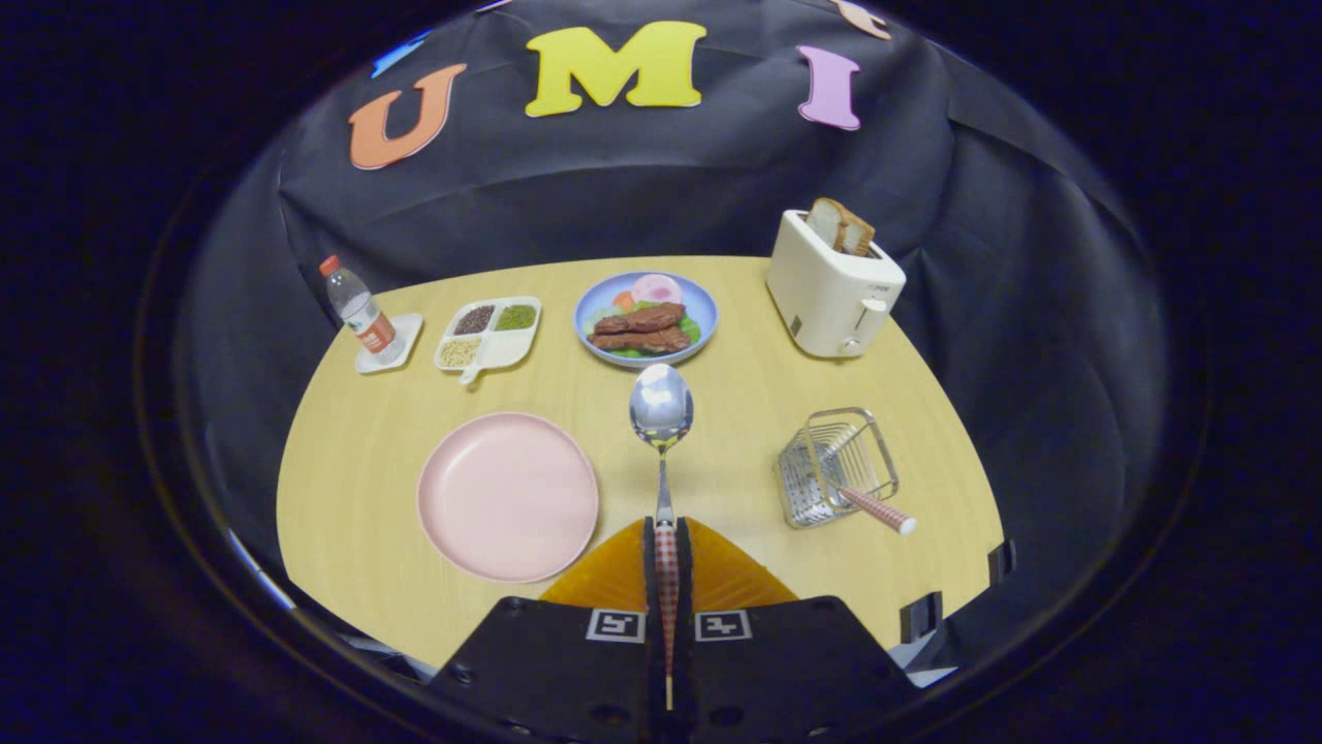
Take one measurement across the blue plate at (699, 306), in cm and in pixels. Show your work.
Real size ~ 20.9 cm
Edge pixels: (574, 327), (716, 310)
Apparent size = sqrt((716 - 574)**2 + (327 - 310)**2) = 143 px
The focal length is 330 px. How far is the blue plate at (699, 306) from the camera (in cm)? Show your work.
Depth = focal length * real size / apparent size = 330 * 20.9 / 143 = 48.2 cm
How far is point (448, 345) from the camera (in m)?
0.414
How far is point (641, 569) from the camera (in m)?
0.094
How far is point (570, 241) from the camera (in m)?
0.651
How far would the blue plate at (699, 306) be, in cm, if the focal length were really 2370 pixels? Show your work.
Depth = focal length * real size / apparent size = 2370 * 20.9 / 143 = 346.4 cm
